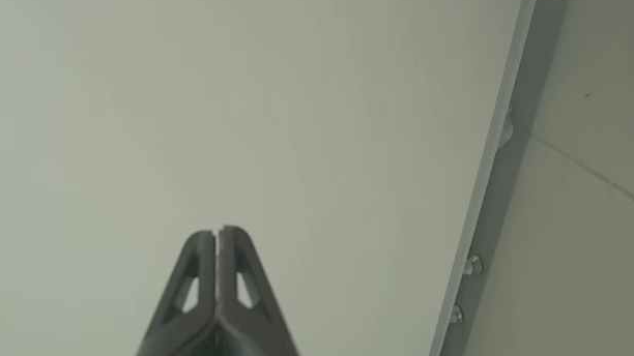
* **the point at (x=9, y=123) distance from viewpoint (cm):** 63.9
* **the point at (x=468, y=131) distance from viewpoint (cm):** 81.4
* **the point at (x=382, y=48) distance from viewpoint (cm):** 73.2
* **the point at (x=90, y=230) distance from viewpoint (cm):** 72.8
